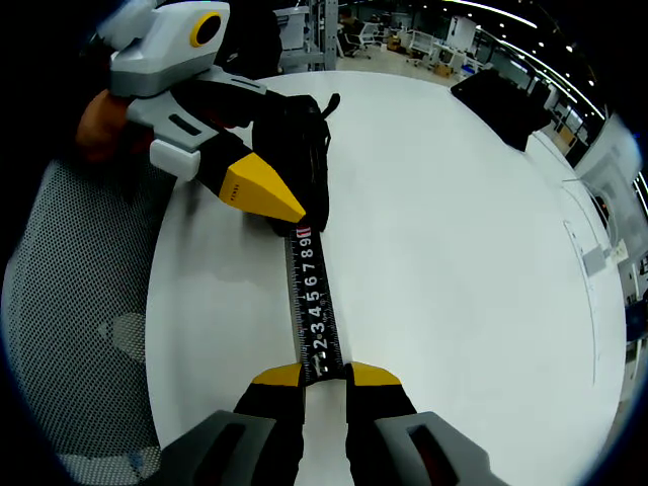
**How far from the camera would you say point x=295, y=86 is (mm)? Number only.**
292

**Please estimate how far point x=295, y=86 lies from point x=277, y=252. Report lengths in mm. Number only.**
331

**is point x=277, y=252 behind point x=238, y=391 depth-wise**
Yes

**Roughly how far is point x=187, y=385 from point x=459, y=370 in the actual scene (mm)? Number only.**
196

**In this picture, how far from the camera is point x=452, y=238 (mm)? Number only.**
162

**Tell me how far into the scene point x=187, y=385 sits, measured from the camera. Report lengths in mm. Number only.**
110

